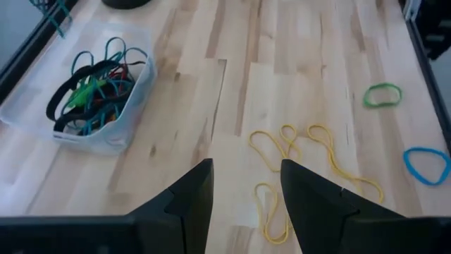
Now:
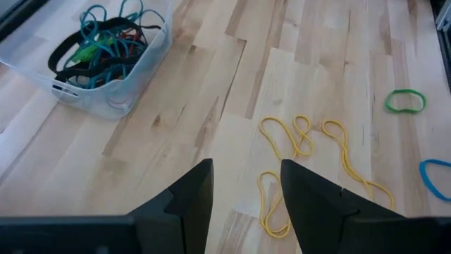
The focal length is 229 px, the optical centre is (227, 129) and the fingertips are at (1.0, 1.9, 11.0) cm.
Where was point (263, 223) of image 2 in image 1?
[263, 231]
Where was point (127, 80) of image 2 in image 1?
[120, 118]
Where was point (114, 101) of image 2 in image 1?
[111, 138]
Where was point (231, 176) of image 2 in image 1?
[228, 192]
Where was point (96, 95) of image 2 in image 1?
[95, 138]
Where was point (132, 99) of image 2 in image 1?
[128, 133]
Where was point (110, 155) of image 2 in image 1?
[114, 189]
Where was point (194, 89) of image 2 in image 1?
[184, 115]
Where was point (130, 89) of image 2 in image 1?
[124, 126]
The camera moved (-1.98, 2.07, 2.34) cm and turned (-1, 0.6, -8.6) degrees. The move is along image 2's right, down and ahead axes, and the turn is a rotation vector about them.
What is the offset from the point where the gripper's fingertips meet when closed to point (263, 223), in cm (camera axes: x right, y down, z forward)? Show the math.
In image 1: (263, 231)
Lens distortion: small
Without the rotation = (263, 231) rotated by (1, -0.6, 8.6) degrees = (245, 230)
Parallax in x = 245 - 263 = -18 px
Pixels from centre = 245 - 227 = 18 px
Depth = (focal length * move right - pixels from centre * move ahead) / parallax = (229 * (-1.98) - 18 * 2.34) / (-18) = (-453.42 - 42.12) / (-18) = -495.54 / (-18) = 27.5 cm
Right of the camera = (x - centre x) * depth / focal length = (263 - 227) * 27.5 / 229 = 4.3 cm
Down from the camera = (y - centre y) * depth / focal length = (223 - 129) * 27.5 / 229 = 11.3 cm
Offset = (right, down, depth) - fingertips = (4.3, 11.3, 27.5) - (1.0, 1.9, 11.0) = (3.3, 9.4, 16.5) cm
Between the fingers? no
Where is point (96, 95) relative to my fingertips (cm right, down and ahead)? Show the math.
In image 1: (95, 138)
Lens distortion: small
Without the rotation = (95, 138) rotated by (1, -0.6, 8.6) degrees = (92, 114)
Parallax in y = 114 - 95 = 19 px
Pixels from centre = 114 - 129 = -15 px
Depth = (focal length * move down - pixels from centre * move ahead) / parallax = (229 * 2.07 - (-15) * 2.34) / 19 = (474.03 - (-35.1)) / 19 = 509.13 / 19 = 26.8 cm
Right of the camera = (x - centre x) * depth / focal length = (96 - 227) * 26.8 / 229 = -15.3 cm
Down from the camera = (y - centre y) * depth / focal length = (95 - 129) * 26.8 / 229 = -4.0 cm
Offset = (right, down, depth) - fingertips = (-15.3, -4.0, 26.8) - (1.0, 1.9, 11.0) = (-16.3, -5.9, 15.8) cm
Between the fingers? no
